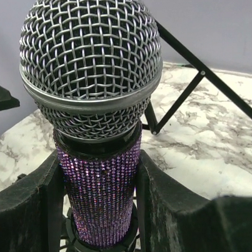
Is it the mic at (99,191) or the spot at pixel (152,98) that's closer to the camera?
The mic at (99,191) is in front.

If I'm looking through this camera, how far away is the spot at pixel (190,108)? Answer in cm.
Maybe 52.8 cm.

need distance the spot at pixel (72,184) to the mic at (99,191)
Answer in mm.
That's roughly 13 mm.

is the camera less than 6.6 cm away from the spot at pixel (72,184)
No.

